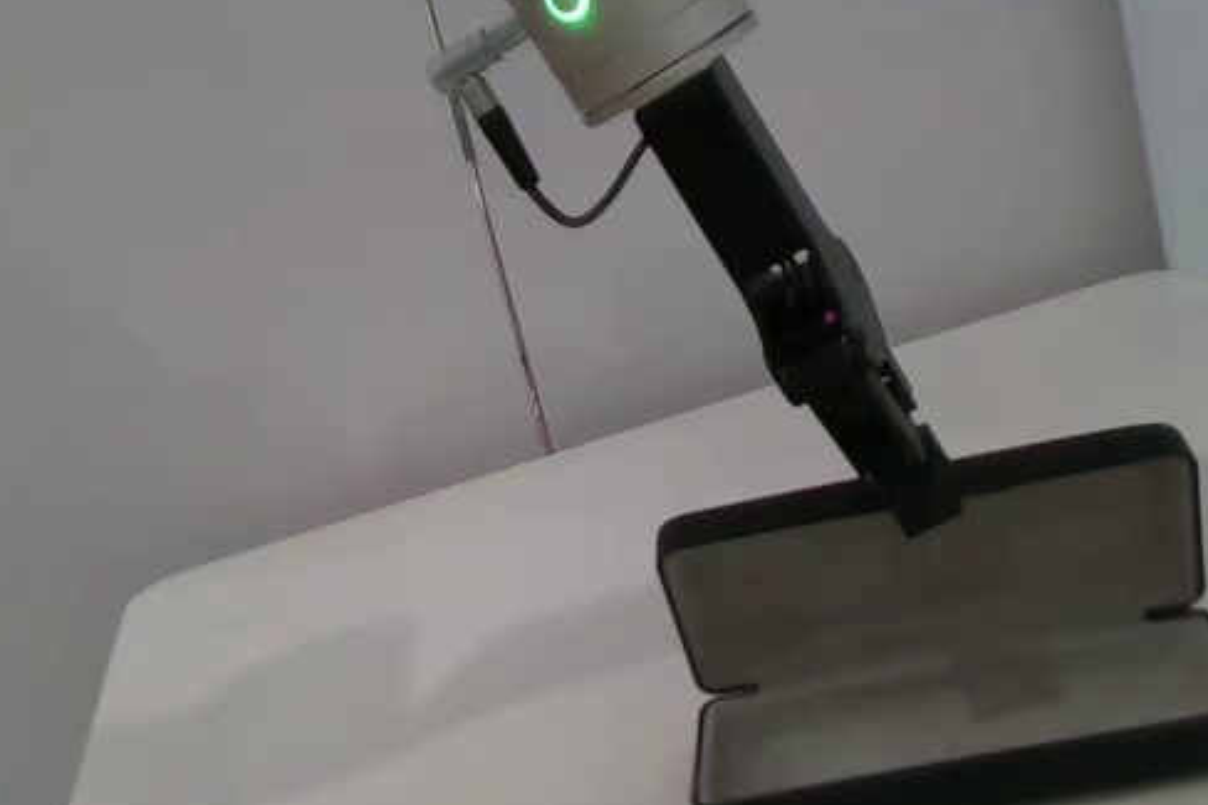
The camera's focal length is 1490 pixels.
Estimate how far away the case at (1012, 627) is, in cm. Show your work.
Actual size ≈ 16.5 cm
Endpoints: (701, 688), (1202, 591)
Size in pixels = √((1202 - 701)² + (688 - 591)²) = 510 px
Distance = focal length · actual size / size in pixels = 1490 · 16.5 / 510 = 48.2 cm
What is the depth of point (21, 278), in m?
0.79
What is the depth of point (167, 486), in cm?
82.8
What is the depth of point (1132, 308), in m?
0.88
